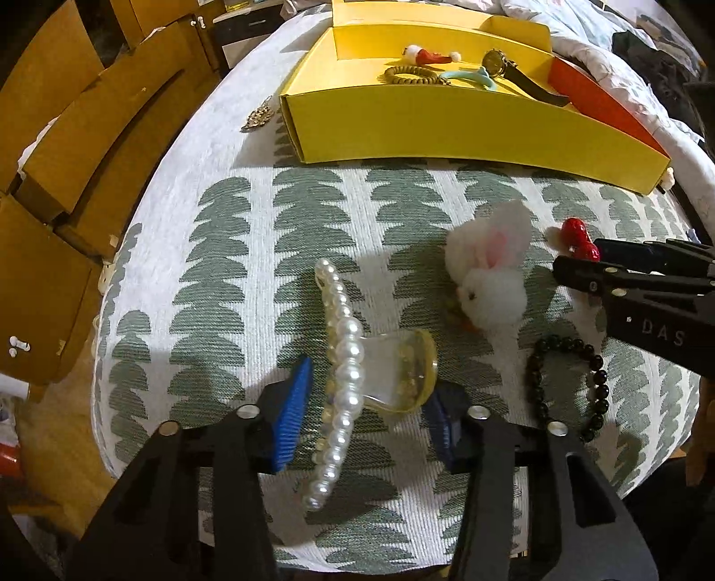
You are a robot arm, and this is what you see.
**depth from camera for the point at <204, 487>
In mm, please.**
about 93 mm

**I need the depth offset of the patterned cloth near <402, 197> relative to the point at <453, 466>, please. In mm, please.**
about 102 mm

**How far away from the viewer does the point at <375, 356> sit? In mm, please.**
about 102 mm

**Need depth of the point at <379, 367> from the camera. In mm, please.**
about 100 mm

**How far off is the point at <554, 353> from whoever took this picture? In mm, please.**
about 124 mm

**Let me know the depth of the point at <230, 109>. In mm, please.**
about 223 mm

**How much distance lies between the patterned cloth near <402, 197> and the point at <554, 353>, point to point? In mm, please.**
about 131 mm

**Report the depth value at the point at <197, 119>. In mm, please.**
about 244 mm

